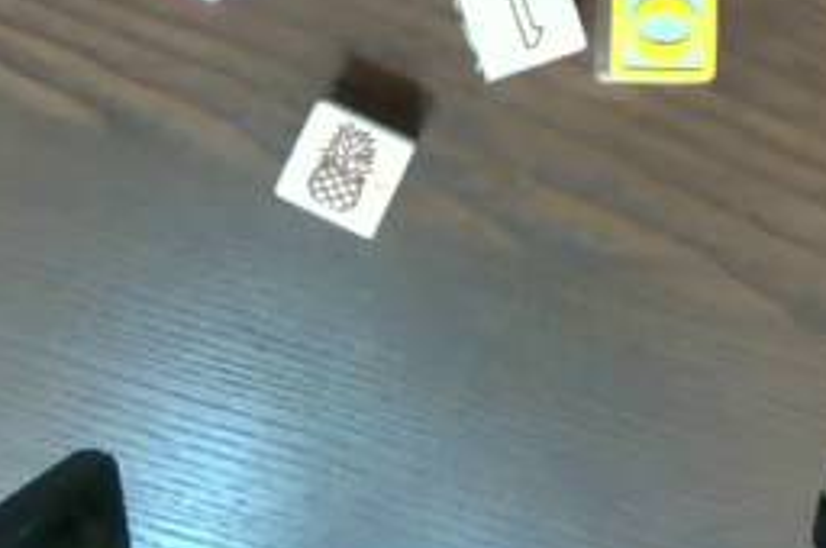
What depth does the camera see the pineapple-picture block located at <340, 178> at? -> 29.2 centimetres
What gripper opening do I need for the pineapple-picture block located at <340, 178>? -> 2.9 centimetres
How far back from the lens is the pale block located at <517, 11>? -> 29.2 centimetres
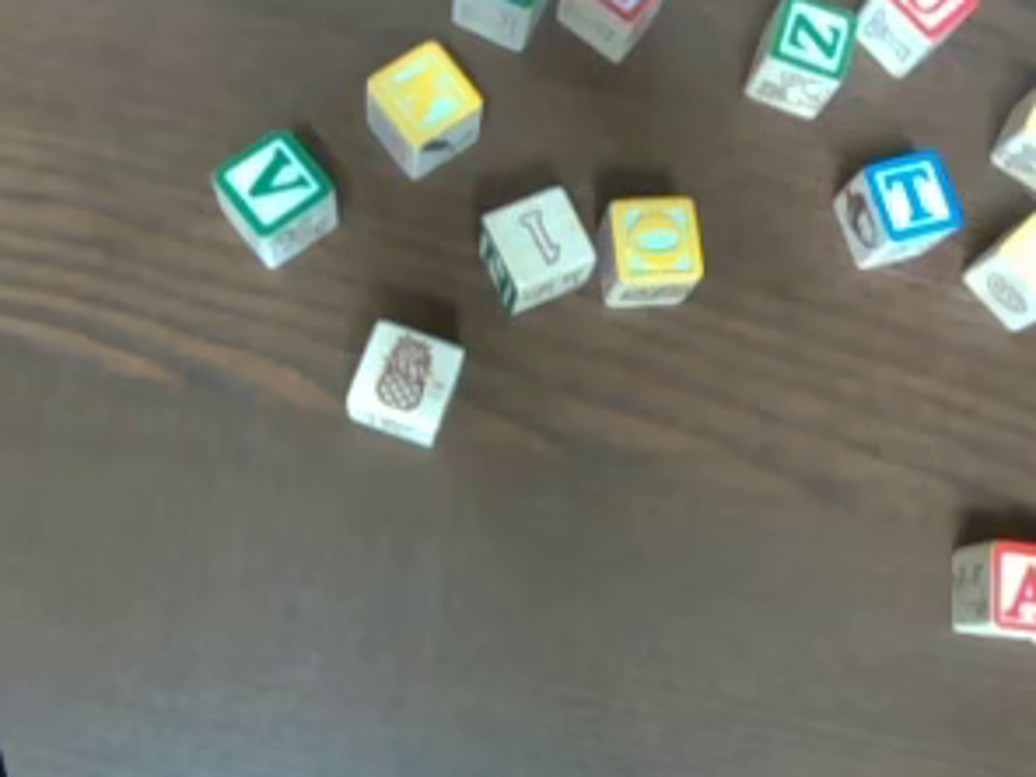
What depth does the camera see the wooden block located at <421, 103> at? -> 39.2 centimetres
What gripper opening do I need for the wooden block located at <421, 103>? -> 3.6 centimetres
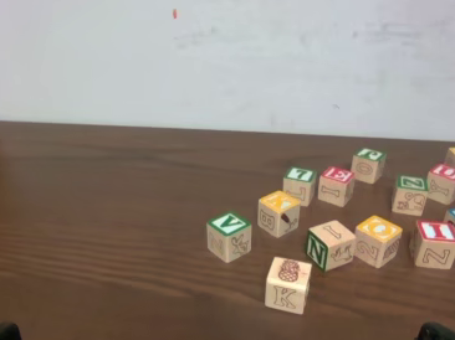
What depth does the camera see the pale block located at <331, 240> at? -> 34.1 centimetres
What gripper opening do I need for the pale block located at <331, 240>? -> 4.3 centimetres
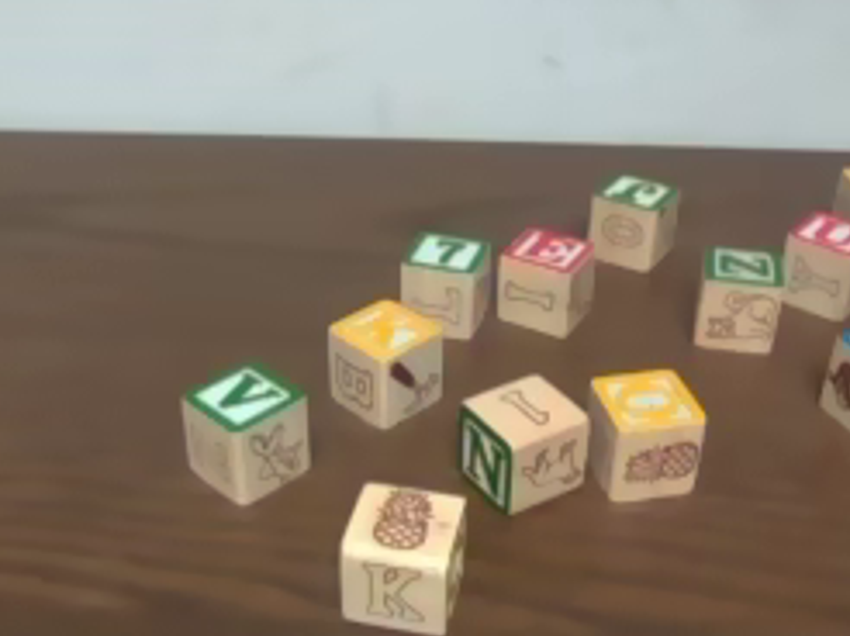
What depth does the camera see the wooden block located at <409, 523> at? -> 31.3 centimetres
